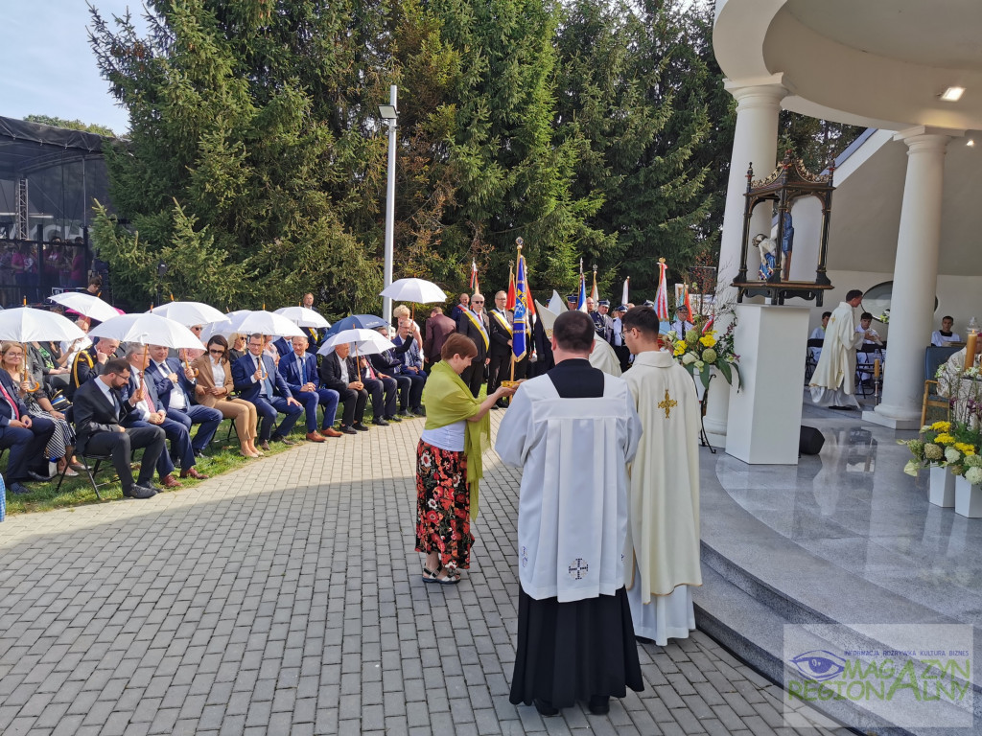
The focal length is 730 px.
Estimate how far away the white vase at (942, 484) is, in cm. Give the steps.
Opposite edges: (943, 466), (941, 507)
Actual size ≈ 37.4 cm
Size in the image = √((943 − 941)² + (507 − 466)²) = 41 px
Distance from the camera = focal length × actual size ÷ size in the image = 730 × 37.4 ÷ 41 = 665.9 cm
